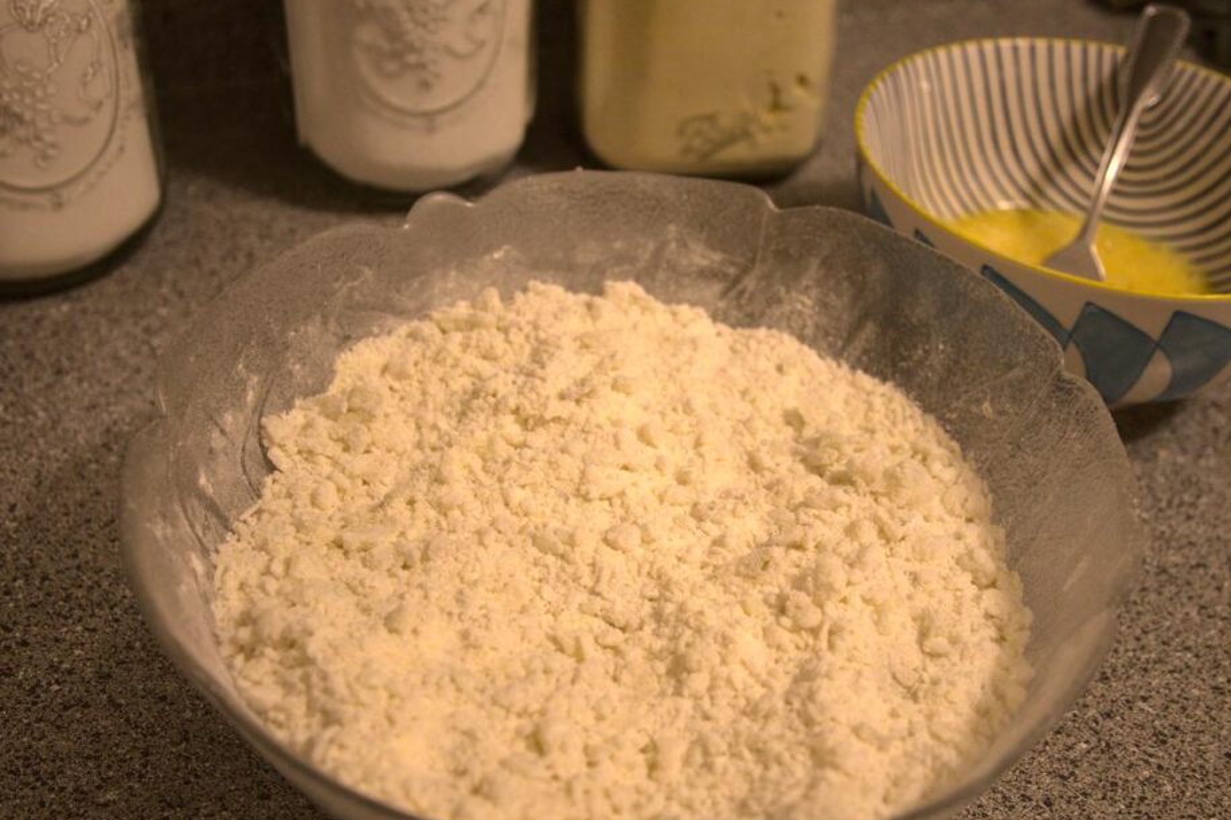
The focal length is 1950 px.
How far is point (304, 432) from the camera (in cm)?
58.2
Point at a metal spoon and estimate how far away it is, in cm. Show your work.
Position in the image: (1133, 102)
Endpoints: (1073, 270), (1168, 7)
Size in the image = sqrt((1168 - 1073)**2 + (270 - 7)**2) = 280 px
Physical size ~ 10.5 cm
Depth = focal length * physical size / size in the image = 1950 * 10.5 / 280 = 73.1 cm
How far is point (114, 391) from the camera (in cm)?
65.4
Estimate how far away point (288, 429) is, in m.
0.581
